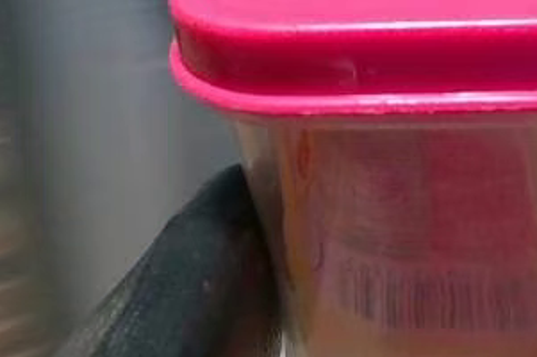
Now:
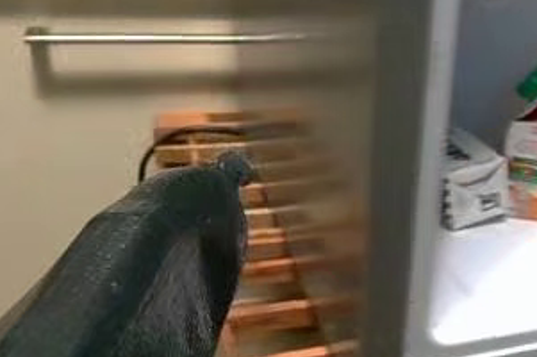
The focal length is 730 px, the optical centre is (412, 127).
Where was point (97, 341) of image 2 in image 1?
on the gripper
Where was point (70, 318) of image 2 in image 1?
on the gripper
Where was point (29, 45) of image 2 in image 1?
out of view
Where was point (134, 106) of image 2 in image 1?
out of view
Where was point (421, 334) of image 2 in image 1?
out of view
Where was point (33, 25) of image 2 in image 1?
out of view
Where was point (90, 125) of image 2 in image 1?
out of view
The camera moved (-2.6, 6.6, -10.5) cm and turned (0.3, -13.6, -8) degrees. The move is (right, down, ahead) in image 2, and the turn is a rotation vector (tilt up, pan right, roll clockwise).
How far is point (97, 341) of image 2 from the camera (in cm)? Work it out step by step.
In image 1: it moves with the camera, so can't triangulate
Depth by eye ≈ 6.1 cm
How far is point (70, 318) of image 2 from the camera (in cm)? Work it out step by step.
In image 1: it moves with the camera, so can't triangulate
Depth by eye ≈ 6.2 cm
